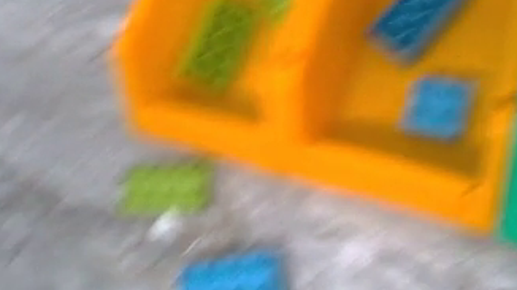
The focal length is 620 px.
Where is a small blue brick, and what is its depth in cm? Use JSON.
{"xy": [232, 286], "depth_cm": 36.7}
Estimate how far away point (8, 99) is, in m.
0.53
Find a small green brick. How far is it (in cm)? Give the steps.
Location: (218, 49)
Endpoints: (197, 31), (246, 53)
Apparent size = sqrt((246 - 197)^2 + (53 - 31)^2) = 54 px
Physical size ≈ 3.8 cm
Distance = focal length * physical size / apparent size = 620 * 3.8 / 54 = 43.6 cm
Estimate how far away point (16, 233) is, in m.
0.47
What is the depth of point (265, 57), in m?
0.44
